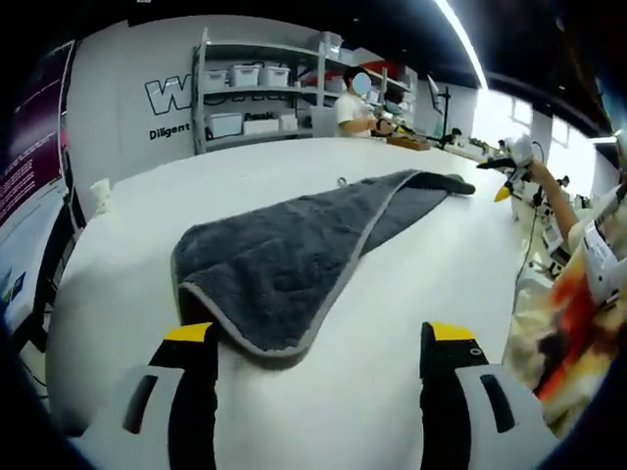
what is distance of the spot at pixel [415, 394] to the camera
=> 10.6 centimetres
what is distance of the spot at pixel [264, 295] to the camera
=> 17.1 centimetres
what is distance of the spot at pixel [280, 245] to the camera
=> 21.7 centimetres
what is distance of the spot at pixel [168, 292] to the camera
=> 17.7 centimetres
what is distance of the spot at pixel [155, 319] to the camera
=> 14.5 centimetres
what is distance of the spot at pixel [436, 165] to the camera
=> 81.1 centimetres
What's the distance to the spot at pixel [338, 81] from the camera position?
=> 244.7 centimetres
